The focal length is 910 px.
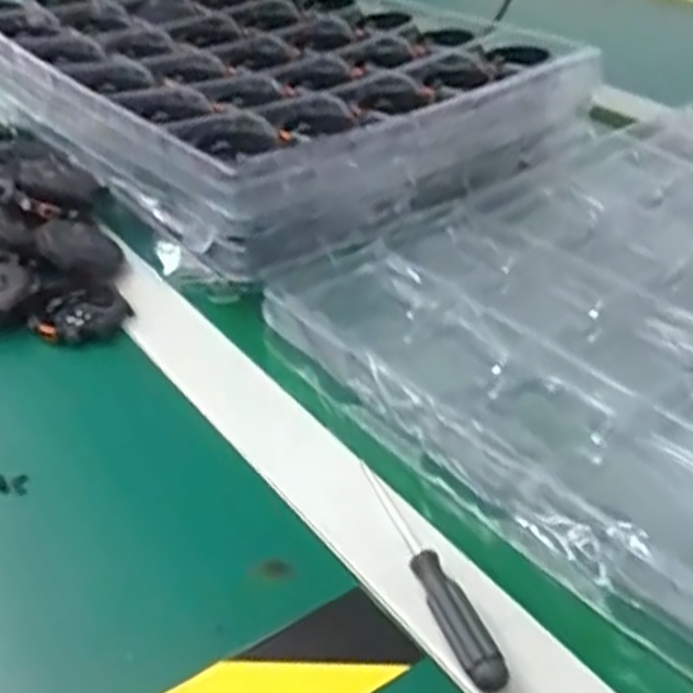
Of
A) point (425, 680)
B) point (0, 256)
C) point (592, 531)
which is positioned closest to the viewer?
point (425, 680)

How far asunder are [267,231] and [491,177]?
0.598 feet

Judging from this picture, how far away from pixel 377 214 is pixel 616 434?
0.695ft

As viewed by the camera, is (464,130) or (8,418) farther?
(8,418)

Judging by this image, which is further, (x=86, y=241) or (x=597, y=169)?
(x=597, y=169)

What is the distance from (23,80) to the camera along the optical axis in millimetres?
658

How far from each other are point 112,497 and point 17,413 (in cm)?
17.8

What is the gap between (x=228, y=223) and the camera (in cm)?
48.6

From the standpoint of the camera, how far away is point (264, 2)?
0.807 meters

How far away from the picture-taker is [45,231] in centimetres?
53.0

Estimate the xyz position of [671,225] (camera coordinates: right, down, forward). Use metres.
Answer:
(0.206, -0.077, 0.591)

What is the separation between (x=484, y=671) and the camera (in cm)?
29.8

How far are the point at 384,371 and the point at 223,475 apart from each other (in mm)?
780

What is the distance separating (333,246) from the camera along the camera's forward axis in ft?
1.787

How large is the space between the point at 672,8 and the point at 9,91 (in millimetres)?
773

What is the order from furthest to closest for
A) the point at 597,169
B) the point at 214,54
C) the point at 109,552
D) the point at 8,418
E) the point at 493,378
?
the point at 109,552, the point at 8,418, the point at 214,54, the point at 597,169, the point at 493,378

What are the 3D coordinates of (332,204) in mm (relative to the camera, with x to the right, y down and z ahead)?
(-8, -82, 528)

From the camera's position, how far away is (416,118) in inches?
21.71

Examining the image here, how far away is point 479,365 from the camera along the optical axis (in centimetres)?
44.2

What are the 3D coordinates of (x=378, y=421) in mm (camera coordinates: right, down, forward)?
(15, 35, 428)

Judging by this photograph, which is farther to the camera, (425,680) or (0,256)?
(0,256)

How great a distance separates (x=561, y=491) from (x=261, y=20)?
1.832 feet

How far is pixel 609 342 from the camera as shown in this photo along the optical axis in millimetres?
498
